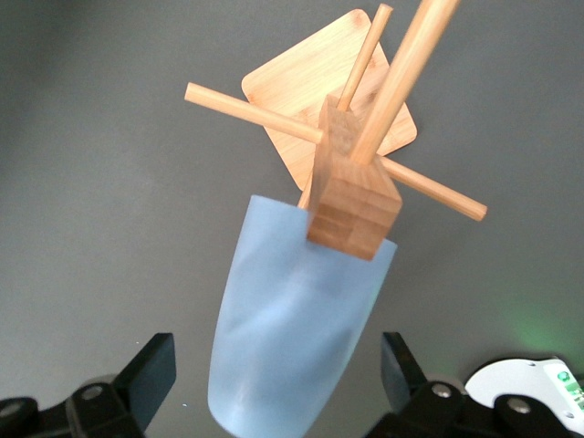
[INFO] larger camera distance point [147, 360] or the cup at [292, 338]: The cup at [292, 338]
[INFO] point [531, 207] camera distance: 45.3 cm
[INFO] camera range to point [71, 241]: 53.2 cm
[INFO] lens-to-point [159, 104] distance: 44.3 cm
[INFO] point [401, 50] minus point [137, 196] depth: -36.4 cm
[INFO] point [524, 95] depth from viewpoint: 40.3 cm
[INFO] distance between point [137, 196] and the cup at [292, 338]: 42.0 cm
